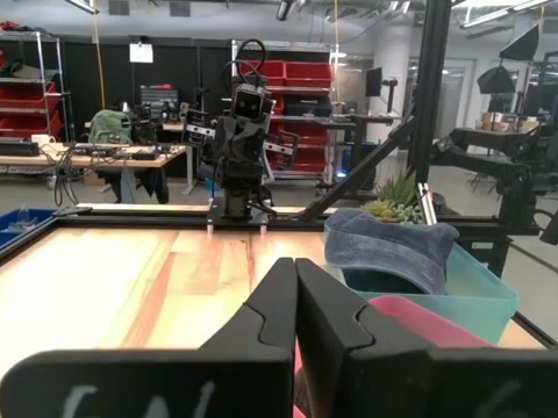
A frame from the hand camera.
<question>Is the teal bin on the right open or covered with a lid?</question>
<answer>Open, no lid</answer>
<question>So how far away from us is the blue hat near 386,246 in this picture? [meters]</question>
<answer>About 0.478 metres</answer>
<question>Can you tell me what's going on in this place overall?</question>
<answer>This looks like a robotics lab or workshop, with a black robot arm mounted at the far edge of a light wooden table. Dark gripper fingers reach in from the bottom, and a teal bin sits on the right with a grey-blue fabric item draped on it. Behind are more workbenches, a backpack and shelves of red bins.</answer>
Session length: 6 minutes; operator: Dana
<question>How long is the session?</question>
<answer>The session is 6 minutes long.</answer>
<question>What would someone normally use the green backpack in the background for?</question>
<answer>It is normally used for carrying belongings on your back.</answer>
